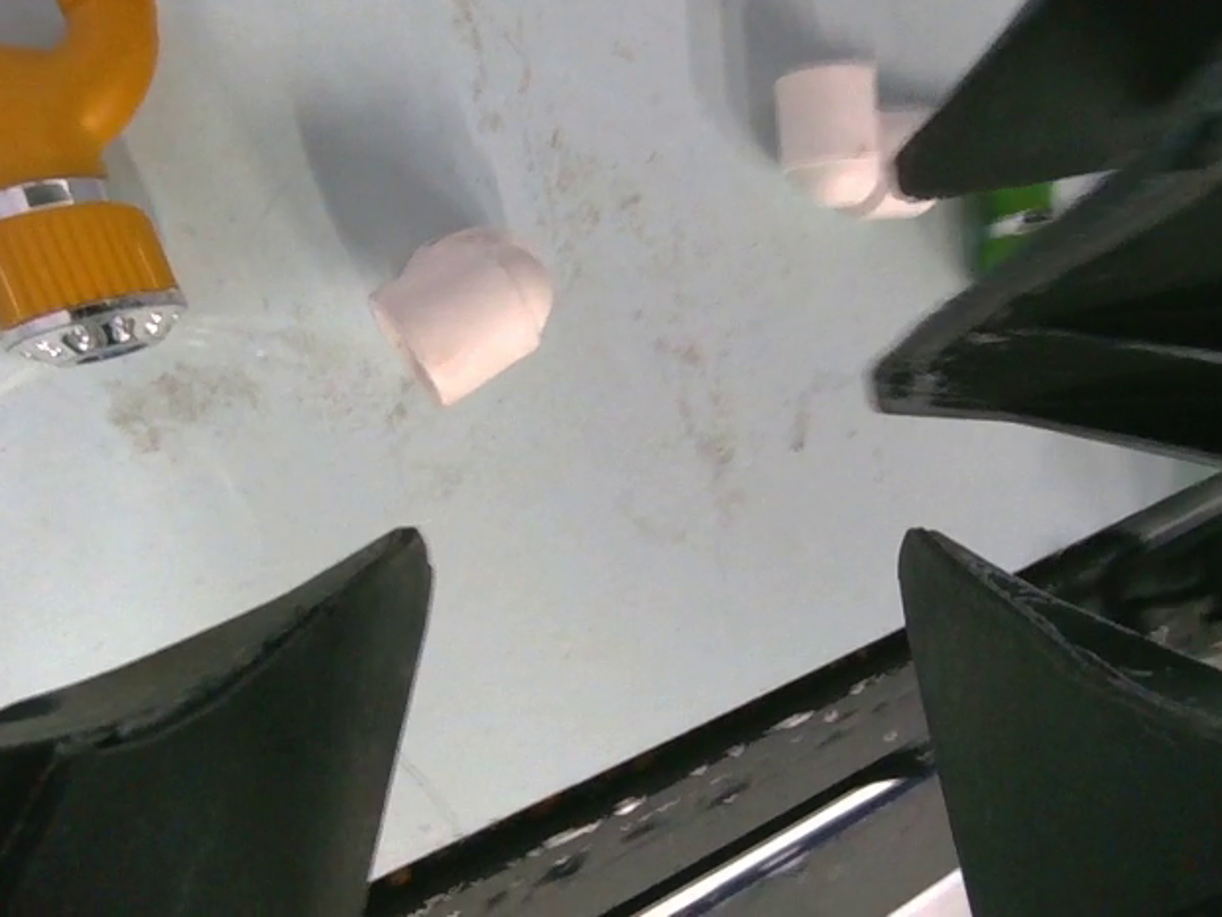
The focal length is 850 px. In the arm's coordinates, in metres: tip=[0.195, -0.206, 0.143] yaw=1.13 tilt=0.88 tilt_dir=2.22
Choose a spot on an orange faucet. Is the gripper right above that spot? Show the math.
Orange faucet: at (2, 111)
Going straight down, the gripper lands at: (454, 453)
Offset right in the image ≈ -0.104 m
Offset up in the image ≈ 0.086 m
Image right, in the arm's axes = (cos(yaw), sin(yaw)) = (cos(1.13), sin(1.13)) = (0.427, 0.904)
Image up, in the arm's axes = (-sin(yaw), cos(yaw)) = (-0.904, 0.427)
Move = offset right × image right + offset up × image up = -0.104 × (0.427, 0.904) + 0.086 × (-0.904, 0.427) = (-0.122, -0.057) m
Target = tip + move = (0.195, -0.206) + (-0.122, -0.057) = (0.073, -0.263) m
Length of the move = √((-0.122)² + (-0.057)²) = 0.135 m
Lined up (within 0.02 m)? 0.135 ≥ 0.02, so no
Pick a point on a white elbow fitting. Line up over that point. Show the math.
White elbow fitting: at (843, 138)
Going straight down, the gripper lands at: (454, 453)
Offset right in the image ≈ 0.119 m
Offset up in the image ≈ 0.101 m
Image right, in the arm's axes = (cos(yaw), sin(yaw)) = (cos(1.13), sin(1.13)) = (0.427, 0.904)
Image up, in the arm's axes = (-sin(yaw), cos(yaw)) = (-0.904, 0.427)
Move = offset right × image right + offset up × image up = 0.119 × (0.427, 0.904) + 0.101 × (-0.904, 0.427) = (-0.040, 0.151) m
Target = tip + move = (0.195, -0.206) + (-0.040, 0.151) = (0.155, -0.055) m
Length of the move = √((-0.040)² + 0.151²) = 0.156 m
Lined up to begin with (within 0.02 m)? 0.156 ≥ 0.02, so no
